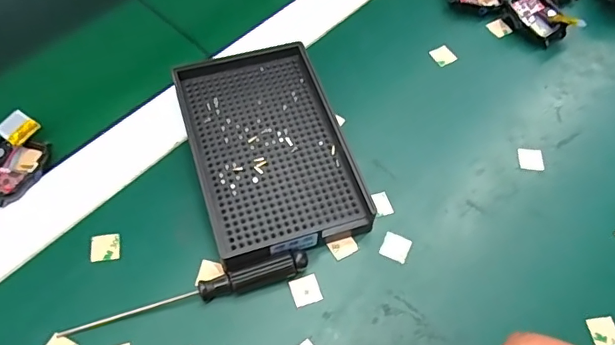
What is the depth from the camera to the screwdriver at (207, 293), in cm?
26.8
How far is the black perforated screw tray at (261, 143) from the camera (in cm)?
31.3
